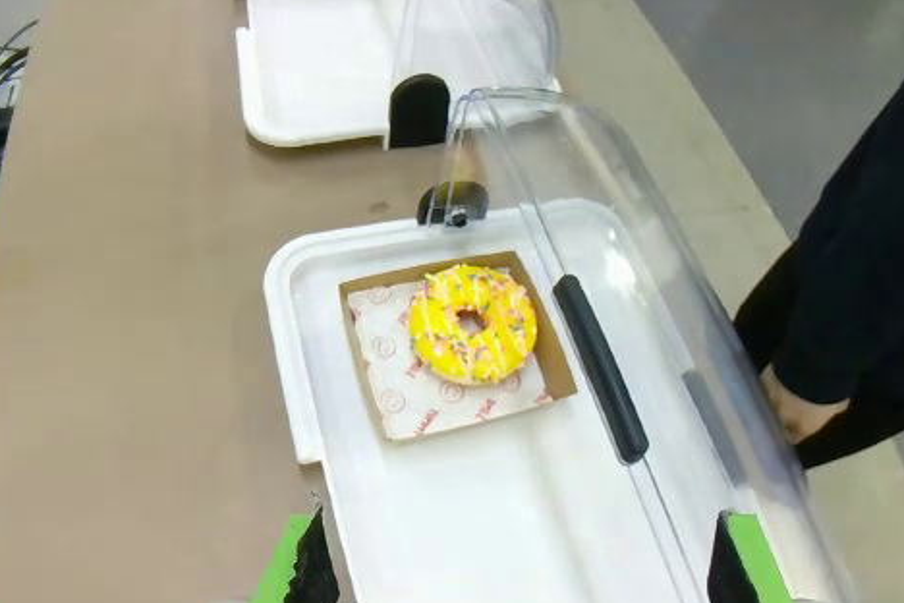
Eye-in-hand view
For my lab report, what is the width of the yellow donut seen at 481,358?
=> 3.6 inches
